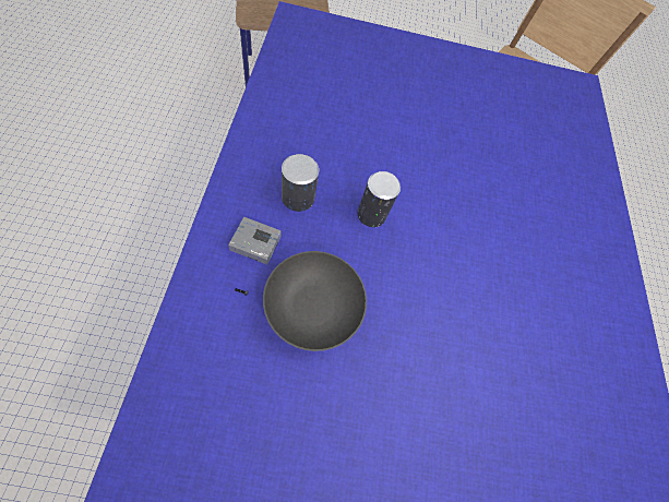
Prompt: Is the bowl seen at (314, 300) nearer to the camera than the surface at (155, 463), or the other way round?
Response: It's the surface at (155, 463).

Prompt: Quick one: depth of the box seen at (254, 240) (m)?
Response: The camera is 0.756 metres from the box seen at (254, 240).

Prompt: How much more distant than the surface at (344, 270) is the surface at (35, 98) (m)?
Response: The surface at (35, 98) sits 1.187 metres further back.

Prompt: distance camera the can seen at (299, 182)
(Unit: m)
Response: The camera is 0.731 metres from the can seen at (299, 182).

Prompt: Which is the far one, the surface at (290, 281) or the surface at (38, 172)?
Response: The surface at (38, 172), I'd say.

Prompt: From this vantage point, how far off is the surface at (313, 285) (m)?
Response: About 0.756 metres from the camera.

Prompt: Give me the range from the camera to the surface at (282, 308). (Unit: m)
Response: Around 0.721 metres.

